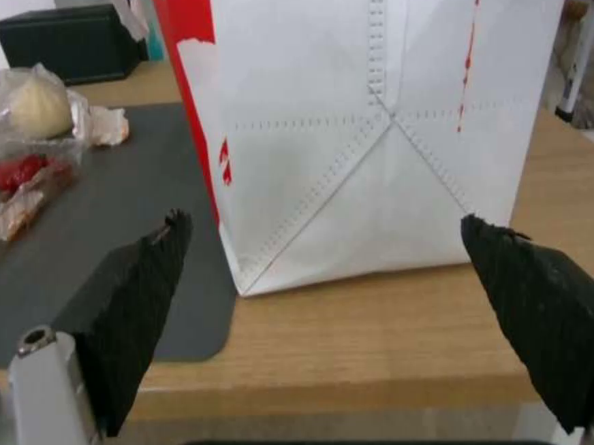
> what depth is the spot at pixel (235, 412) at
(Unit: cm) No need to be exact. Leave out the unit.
22
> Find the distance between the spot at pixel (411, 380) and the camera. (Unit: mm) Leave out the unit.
209
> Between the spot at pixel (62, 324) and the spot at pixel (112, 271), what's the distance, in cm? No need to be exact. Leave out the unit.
2
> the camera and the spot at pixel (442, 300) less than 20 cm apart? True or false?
false
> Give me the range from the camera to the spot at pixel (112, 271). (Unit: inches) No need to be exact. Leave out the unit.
4
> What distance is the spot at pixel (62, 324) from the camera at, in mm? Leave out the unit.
80
